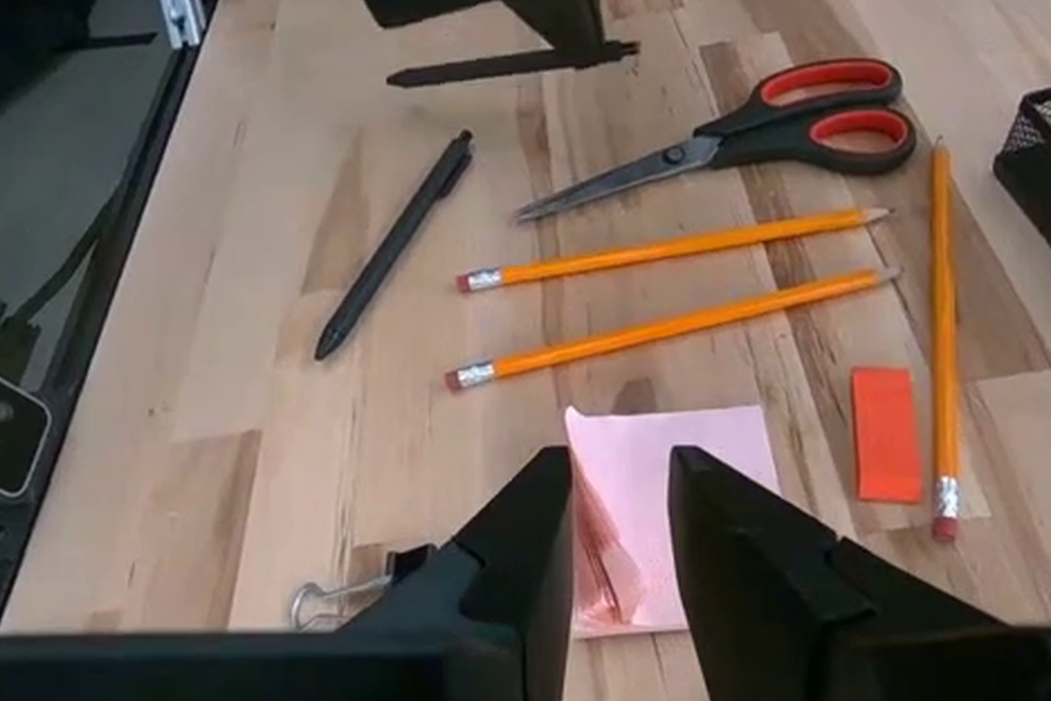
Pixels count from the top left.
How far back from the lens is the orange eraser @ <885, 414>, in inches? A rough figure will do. 10 inches.
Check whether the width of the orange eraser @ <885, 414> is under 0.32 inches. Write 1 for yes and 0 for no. 0
